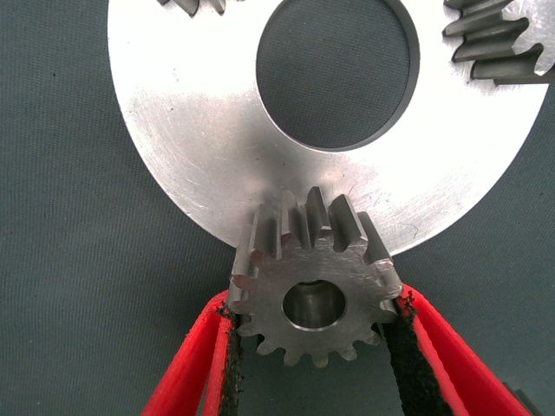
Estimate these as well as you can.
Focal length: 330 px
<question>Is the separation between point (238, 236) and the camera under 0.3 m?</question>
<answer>yep</answer>
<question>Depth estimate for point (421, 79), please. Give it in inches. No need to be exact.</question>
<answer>approximately 4 in</answer>
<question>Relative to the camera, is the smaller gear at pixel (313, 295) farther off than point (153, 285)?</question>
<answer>nope</answer>
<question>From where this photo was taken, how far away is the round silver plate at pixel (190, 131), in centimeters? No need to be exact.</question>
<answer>approximately 10 cm</answer>
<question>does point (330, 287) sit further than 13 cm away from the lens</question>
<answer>nope</answer>
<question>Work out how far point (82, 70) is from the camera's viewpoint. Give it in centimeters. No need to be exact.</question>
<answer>approximately 10 cm</answer>
